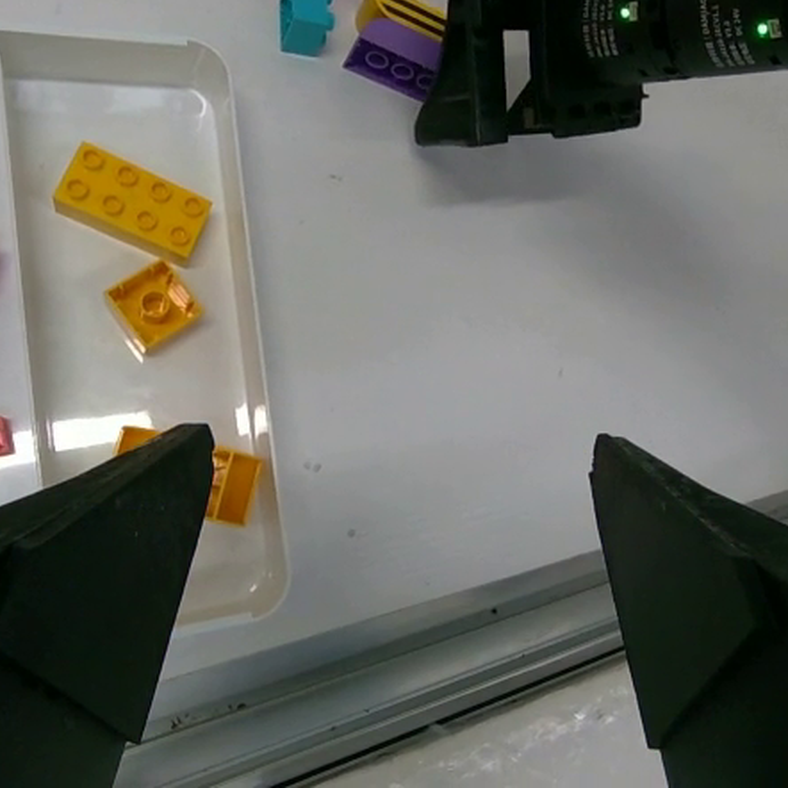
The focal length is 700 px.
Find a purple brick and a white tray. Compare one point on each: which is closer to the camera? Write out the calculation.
Purple brick: at (393, 56), depth ≈ 39.7 cm
White tray: at (8, 102), depth ≈ 32.7 cm
Comparison: 32.7 < 39.7
Answer: white tray
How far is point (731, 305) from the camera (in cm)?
50.1
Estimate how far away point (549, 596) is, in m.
0.416
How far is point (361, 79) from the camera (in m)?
0.408
